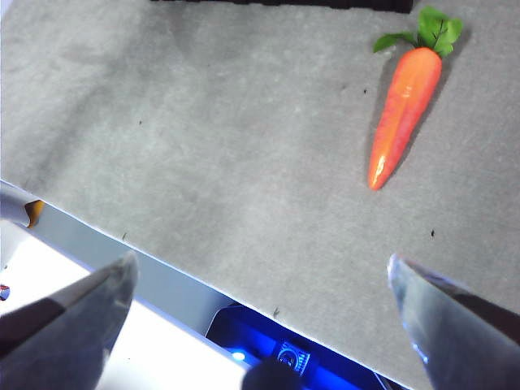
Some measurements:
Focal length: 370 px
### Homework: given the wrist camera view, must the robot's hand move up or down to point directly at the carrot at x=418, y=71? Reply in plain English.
It's up.

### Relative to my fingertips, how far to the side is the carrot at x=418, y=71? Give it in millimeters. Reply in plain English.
It comes to 140 millimetres right.

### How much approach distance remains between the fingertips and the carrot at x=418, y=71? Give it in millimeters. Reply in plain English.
Roughly 241 millimetres ahead of the tips.

